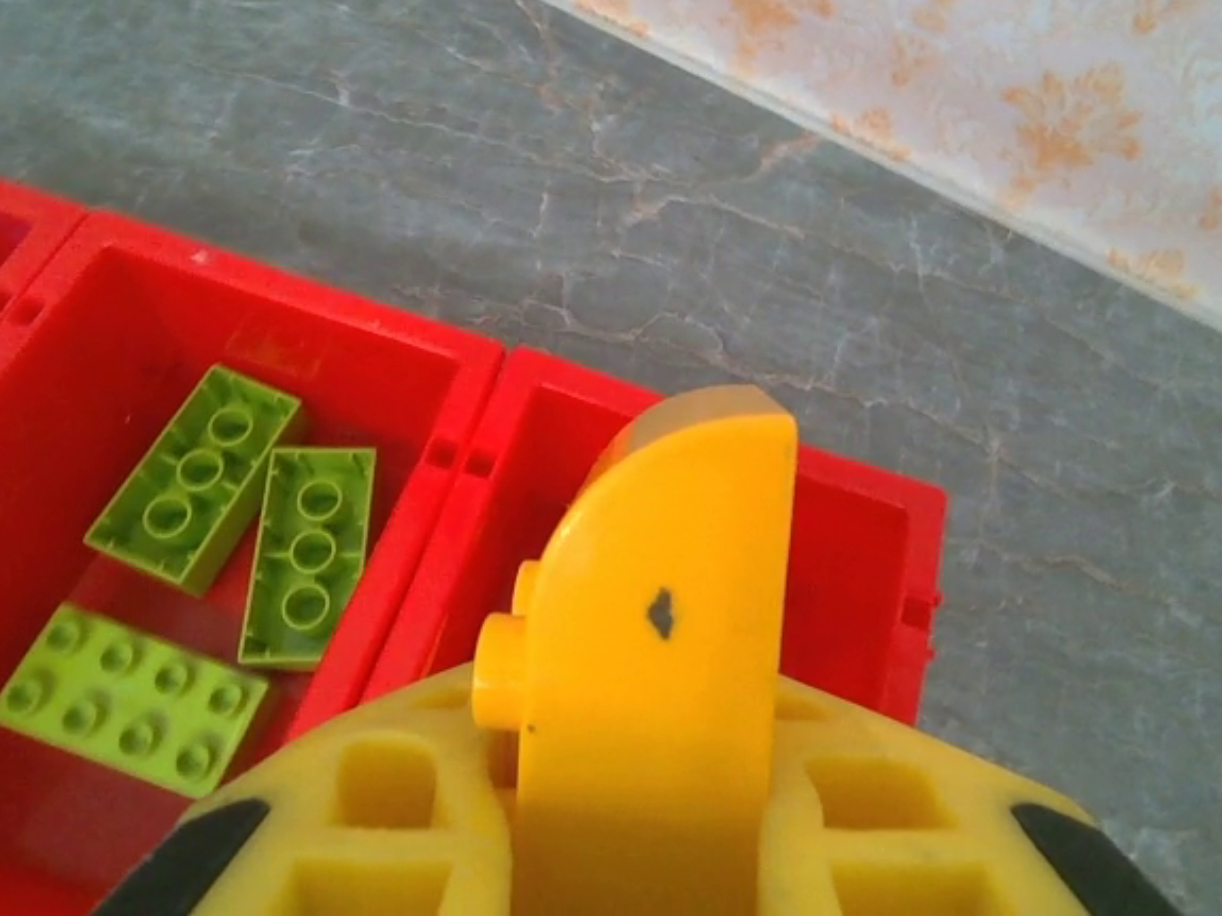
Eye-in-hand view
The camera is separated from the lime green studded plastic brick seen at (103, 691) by 22 centimeters.
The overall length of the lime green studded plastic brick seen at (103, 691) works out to 6 centimeters.
